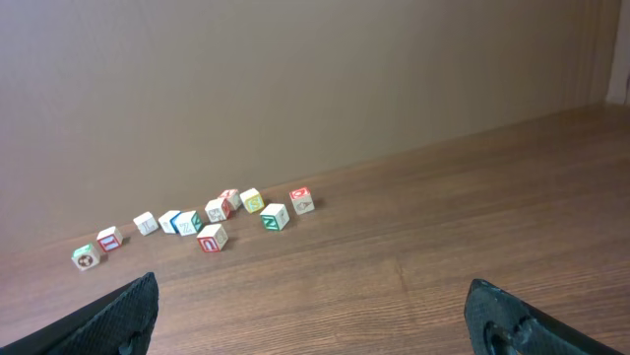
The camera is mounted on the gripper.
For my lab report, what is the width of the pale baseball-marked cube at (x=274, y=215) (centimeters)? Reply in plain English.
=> To fit around the pale baseball-marked cube at (x=274, y=215), the fingers should spread 3.9 cm.
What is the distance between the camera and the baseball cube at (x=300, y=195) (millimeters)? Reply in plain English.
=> Seen from the camera, the baseball cube at (x=300, y=195) lies at a depth of 501 mm.
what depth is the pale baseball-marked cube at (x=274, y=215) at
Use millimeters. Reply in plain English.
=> The camera sees the pale baseball-marked cube at (x=274, y=215) at a depth of 476 mm.
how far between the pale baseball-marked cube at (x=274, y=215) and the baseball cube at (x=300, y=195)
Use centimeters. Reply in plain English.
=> Taking depth into account, the pale baseball-marked cube at (x=274, y=215) and the baseball cube at (x=300, y=195) are 5.4 cm apart.
